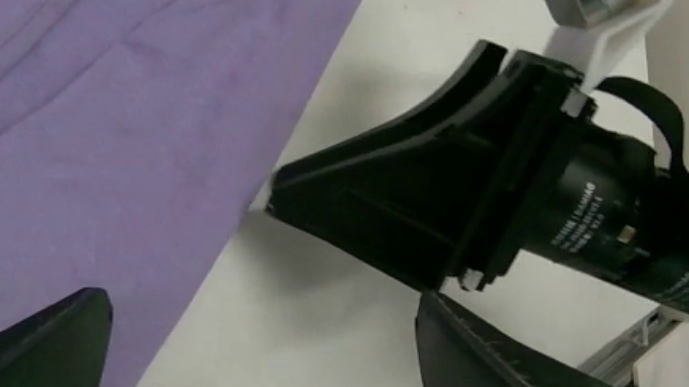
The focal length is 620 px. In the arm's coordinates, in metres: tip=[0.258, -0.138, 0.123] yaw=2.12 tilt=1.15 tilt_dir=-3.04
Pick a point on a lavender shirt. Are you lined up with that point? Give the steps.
Lavender shirt: pixel (27, 87)
Spot straight below the gripper: (60, 296)
Offset right in the image ≈ -0.015 m
Offset up in the image ≈ 0.076 m
Image right, in the arm's axes = (cos(yaw), sin(yaw)) = (cos(2.12), sin(2.12)) = (-0.522, 0.853)
Image up, in the arm's axes = (-sin(yaw), cos(yaw)) = (-0.853, -0.522)
Move = offset right * image right + offset up * image up = -0.015 * (-0.522, 0.853) + 0.076 * (-0.853, -0.522) = (-0.057, -0.052) m
Target = tip + move = (0.258, -0.138) + (-0.057, -0.052) = (0.201, -0.190) m
Distance to move = sqrt((-0.057)^2 + (-0.052)^2) = 0.077 m
Lined up (within 0.02 m)? 0.077 >= 0.02, so no
